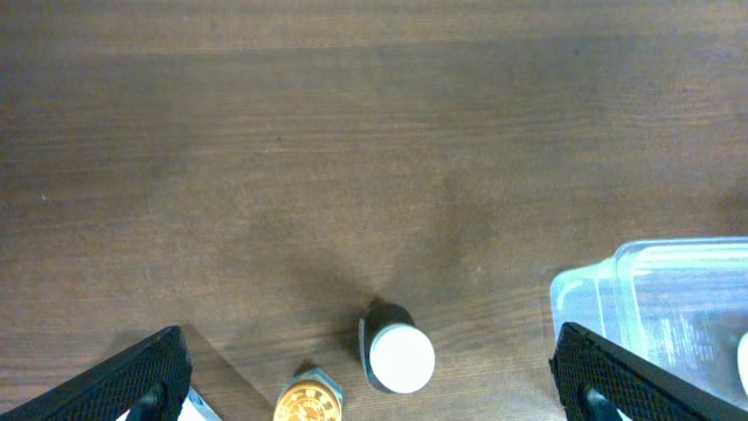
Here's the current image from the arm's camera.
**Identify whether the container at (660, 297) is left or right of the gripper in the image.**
right

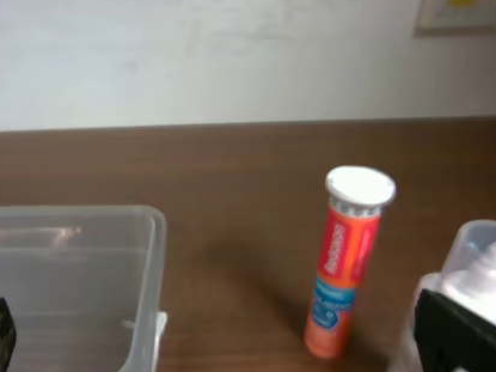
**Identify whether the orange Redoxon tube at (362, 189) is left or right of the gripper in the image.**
right

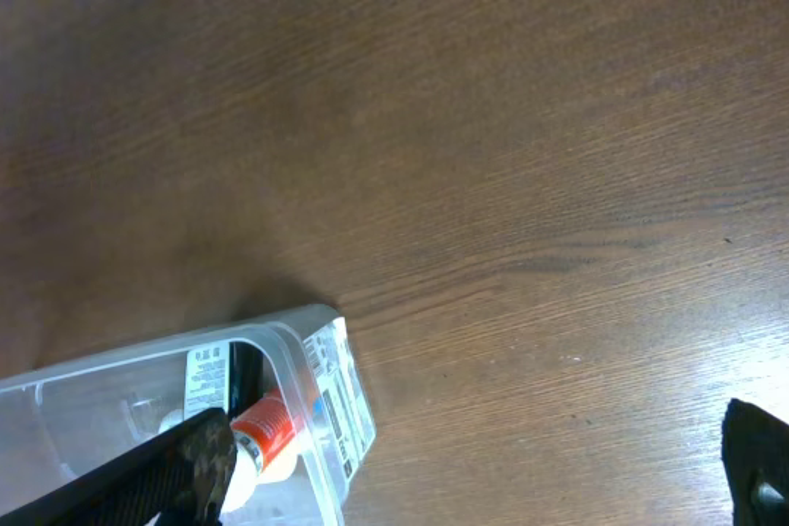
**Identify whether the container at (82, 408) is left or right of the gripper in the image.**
left

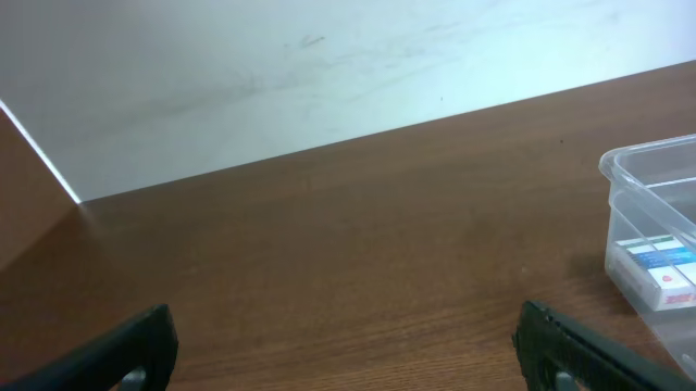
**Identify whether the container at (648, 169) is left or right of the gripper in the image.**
right

